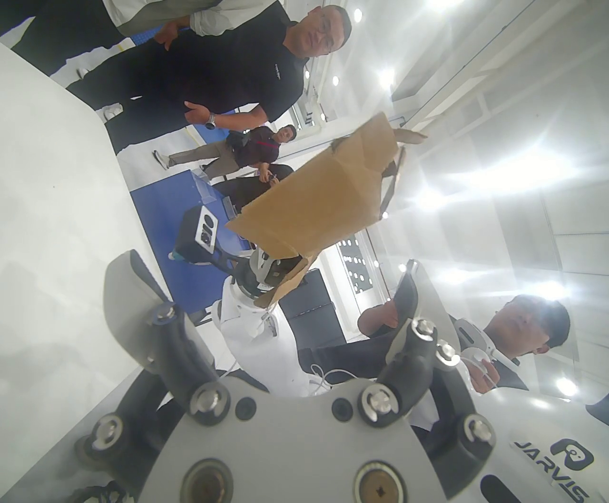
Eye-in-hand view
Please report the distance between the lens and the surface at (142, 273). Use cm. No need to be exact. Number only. 8
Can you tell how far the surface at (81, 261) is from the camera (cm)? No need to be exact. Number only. 36
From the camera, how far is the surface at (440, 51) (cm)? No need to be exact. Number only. 375
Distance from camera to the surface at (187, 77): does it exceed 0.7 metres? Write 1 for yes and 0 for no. 1
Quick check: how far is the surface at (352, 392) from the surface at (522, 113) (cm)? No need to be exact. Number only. 514
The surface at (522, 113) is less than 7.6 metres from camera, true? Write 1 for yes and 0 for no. 1
